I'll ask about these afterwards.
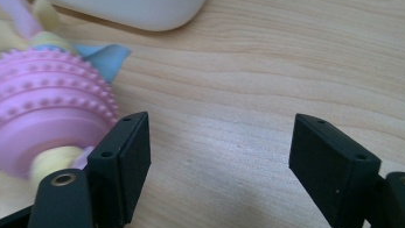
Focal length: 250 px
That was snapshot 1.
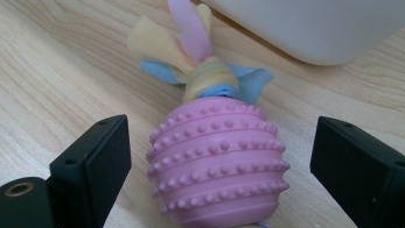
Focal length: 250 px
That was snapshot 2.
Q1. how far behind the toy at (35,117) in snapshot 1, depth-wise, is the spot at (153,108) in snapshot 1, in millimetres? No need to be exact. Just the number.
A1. 60

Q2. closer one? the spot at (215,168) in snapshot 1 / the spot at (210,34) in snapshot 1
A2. spot at (215,168) in snapshot 1

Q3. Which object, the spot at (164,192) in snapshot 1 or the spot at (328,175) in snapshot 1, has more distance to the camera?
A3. spot at (164,192) in snapshot 1

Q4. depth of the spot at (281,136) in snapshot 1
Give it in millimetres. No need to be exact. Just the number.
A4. 142

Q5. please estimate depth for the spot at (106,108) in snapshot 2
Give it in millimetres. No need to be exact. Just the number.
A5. 141

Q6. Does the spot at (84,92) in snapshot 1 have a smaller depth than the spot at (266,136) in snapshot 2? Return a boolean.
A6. False

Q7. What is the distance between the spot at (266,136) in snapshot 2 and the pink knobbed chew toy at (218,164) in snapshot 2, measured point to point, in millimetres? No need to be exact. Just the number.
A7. 18

